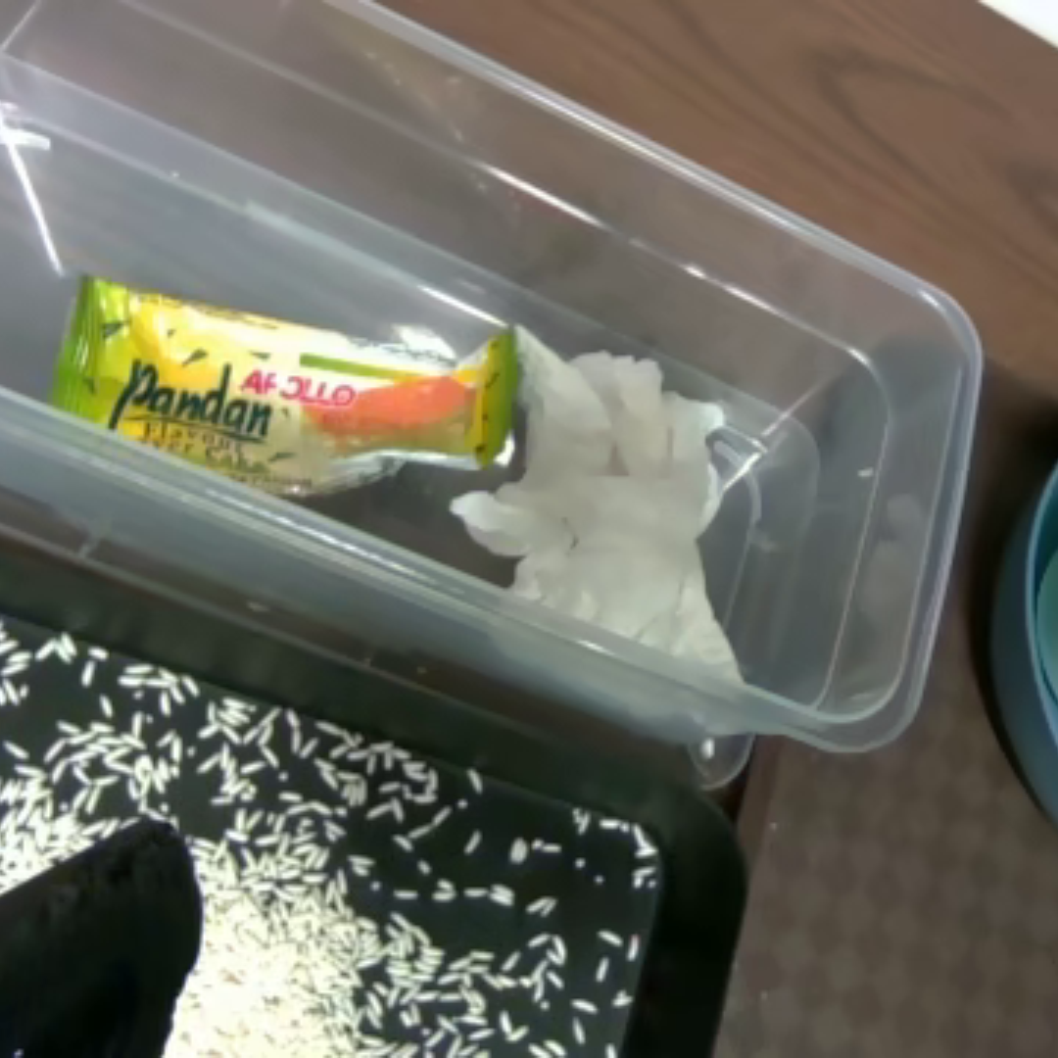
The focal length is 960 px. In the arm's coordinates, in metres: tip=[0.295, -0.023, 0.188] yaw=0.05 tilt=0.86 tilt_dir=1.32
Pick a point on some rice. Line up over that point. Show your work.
Rice: at (130, 794)
Where the gripper would land: (402, 876)
Offset right in the image ≈ -0.073 m
Offset up in the image ≈ 0.020 m
Image right, in the arm's axes = (cos(yaw), sin(yaw)) = (cos(0.05), sin(0.05)) = (0.999, 0.050)
Image up, in the arm's axes = (-sin(yaw), cos(yaw)) = (-0.050, 0.999)
Move = offset right × image right + offset up × image up = -0.073 × (0.999, 0.050) + 0.020 × (-0.050, 0.999) = (-0.074, 0.016) m
New position = tip + move = (0.295, -0.023) + (-0.074, 0.016) = (0.221, -0.007) m
Distance to move = √((-0.074)² + 0.016²) = 0.076 m
Already lined up (within 0.02 m)? 0.076 ≥ 0.02, so no
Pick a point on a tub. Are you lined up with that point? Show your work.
Tub: at (865, 383)
Where the gripper would land: (402, 876)
Offset right in the image ≈ 0.116 m
Offset up in the image ≈ 0.141 m
Image right, in the arm's axes = (cos(yaw), sin(yaw)) = (cos(0.05), sin(0.05)) = (0.999, 0.050)
Image up, in the arm's axes = (-sin(yaw), cos(yaw)) = (-0.050, 0.999)
Move = offset right × image right + offset up × image up = 0.116 × (0.999, 0.050) + 0.141 × (-0.050, 0.999) = (0.109, 0.147) m
New position = tip + move = (0.295, -0.023) + (0.109, 0.147) = (0.404, 0.124) m
Distance to move = √(0.109² + 0.147²) = 0.183 m
Lined up (within 0.02 m)? 0.183 ≥ 0.02, so no
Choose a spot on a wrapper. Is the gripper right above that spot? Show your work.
Wrapper: at (274, 389)
Where the gripper would land: (402, 876)
Offset right in the image ≈ -0.052 m
Offset up in the image ≈ 0.138 m
Image right, in the arm's axes = (cos(yaw), sin(yaw)) = (cos(0.05), sin(0.05)) = (0.999, 0.050)
Image up, in the arm's axes = (-sin(yaw), cos(yaw)) = (-0.050, 0.999)
Move = offset right × image right + offset up × image up = -0.052 × (0.999, 0.050) + 0.138 × (-0.050, 0.999) = (-0.059, 0.135) m
New position = tip + move = (0.295, -0.023) + (-0.059, 0.135) = (0.236, 0.112) m
Distance to move = √((-0.059)² + 0.135²) = 0.147 m
Lined up (within 0.02 m)? 0.147 ≥ 0.02, so no
